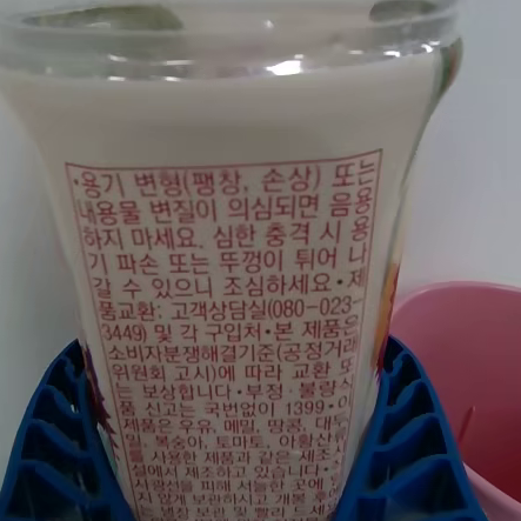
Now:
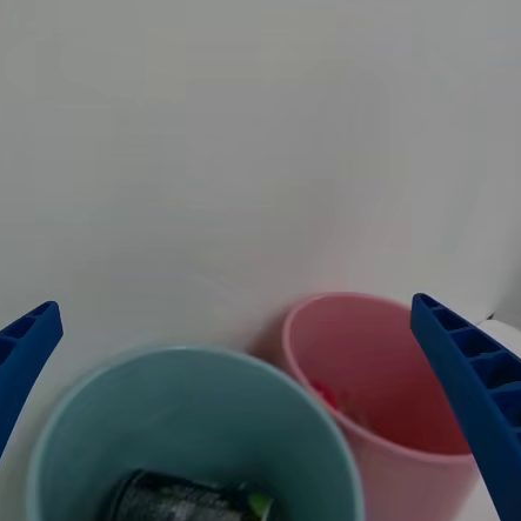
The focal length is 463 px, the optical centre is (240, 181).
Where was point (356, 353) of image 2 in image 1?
[471, 371]
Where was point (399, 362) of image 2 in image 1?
out of view
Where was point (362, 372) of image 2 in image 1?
[481, 395]
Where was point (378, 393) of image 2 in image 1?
[505, 424]
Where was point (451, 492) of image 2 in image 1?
out of view
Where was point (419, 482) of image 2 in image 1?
out of view
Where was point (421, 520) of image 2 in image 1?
out of view
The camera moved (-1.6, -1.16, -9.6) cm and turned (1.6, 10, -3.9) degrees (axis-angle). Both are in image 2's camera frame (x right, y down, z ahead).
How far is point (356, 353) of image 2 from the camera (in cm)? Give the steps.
In image 1: (471, 371)
Lens distortion: small
Without the rotation = (471, 371) rotated by (-1.6, -10, 3.9) degrees = (367, 385)
Shift in y = 385 − 353 = 32 px
Pixels from centre = 385 − 181 = 204 px
Depth = (focal length × move down − pixels from centre × move ahead) / shift = (463 × (-1.16) − 204 × (-9.6)) / 32 = (-537.08 − (-1958.4)) / 32 = 1421.32 / 32 = 44.4 cm
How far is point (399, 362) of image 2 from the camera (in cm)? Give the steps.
In image 1: out of view, so can't triangulate
Estimated depth ≈ 42.5 cm
